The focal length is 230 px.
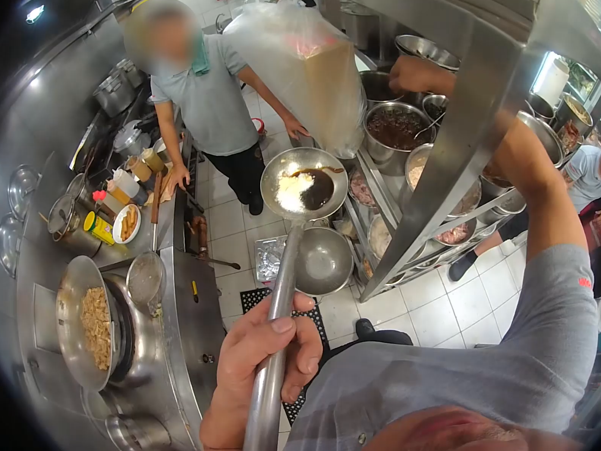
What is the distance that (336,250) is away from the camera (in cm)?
109.2

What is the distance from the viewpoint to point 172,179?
96.8 cm

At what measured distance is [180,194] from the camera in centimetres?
98.6

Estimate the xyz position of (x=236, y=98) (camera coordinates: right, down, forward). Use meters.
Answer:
(-0.289, -0.540, 0.874)

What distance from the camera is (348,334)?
1.32 metres

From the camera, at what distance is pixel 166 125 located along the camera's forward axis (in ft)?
2.89

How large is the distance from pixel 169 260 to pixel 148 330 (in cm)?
33.1

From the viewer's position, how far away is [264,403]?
13.1cm

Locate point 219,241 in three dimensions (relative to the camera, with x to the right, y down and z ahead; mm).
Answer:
(-602, 130, 1671)

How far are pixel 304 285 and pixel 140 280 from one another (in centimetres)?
73.8

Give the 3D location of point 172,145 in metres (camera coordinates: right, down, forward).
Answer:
(-0.606, -0.354, 0.925)

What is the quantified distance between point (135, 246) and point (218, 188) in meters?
1.11

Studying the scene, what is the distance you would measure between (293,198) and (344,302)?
1173 mm

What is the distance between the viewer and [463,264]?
131.2cm

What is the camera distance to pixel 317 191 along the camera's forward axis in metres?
0.37

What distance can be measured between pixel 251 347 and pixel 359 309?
1340mm

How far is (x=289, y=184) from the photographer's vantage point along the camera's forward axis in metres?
0.38
